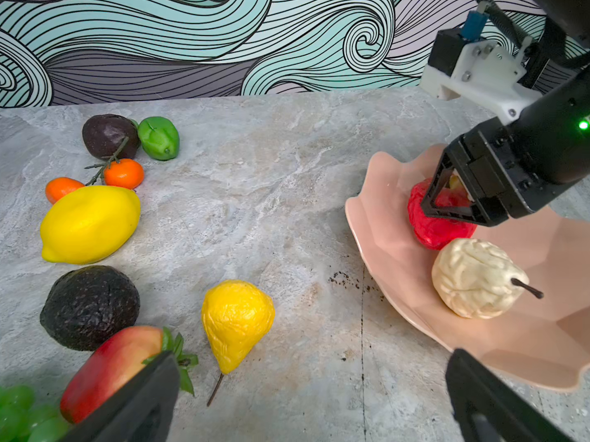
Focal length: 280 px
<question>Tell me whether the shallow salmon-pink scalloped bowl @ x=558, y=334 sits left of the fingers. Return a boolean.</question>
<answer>false</answer>
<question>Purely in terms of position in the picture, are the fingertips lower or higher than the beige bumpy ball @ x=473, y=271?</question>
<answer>The fingertips are lower in the picture.</answer>
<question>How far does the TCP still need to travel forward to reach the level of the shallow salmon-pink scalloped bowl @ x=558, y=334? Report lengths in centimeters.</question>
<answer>9.3 cm in the pointing direction.</answer>
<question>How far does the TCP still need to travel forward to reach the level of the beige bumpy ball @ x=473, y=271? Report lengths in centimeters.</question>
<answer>The beige bumpy ball @ x=473, y=271 is 11.5 cm ahead.</answer>
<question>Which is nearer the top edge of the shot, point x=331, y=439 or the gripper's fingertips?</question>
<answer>The gripper's fingertips are closer to the top edge than point x=331, y=439.</answer>
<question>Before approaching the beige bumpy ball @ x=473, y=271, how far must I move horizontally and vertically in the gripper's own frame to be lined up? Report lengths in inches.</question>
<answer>The alignment correction needed for the beige bumpy ball @ x=473, y=271 in the gripper's own frame is 5.2 in to the right and 2.4 in down.</answer>
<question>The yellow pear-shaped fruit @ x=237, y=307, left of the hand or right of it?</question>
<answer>Left, as far as I can tell.</answer>
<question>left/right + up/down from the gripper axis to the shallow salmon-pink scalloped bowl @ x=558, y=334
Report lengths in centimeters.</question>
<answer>It's 20.3 cm to the right and 10.4 cm down.</answer>
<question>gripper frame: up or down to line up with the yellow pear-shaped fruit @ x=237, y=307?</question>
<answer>In gripper coordinates, the vertical direction toward the yellow pear-shaped fruit @ x=237, y=307 is down.</answer>
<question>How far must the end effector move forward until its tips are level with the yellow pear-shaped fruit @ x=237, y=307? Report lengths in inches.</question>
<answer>3.5 in more.</answer>
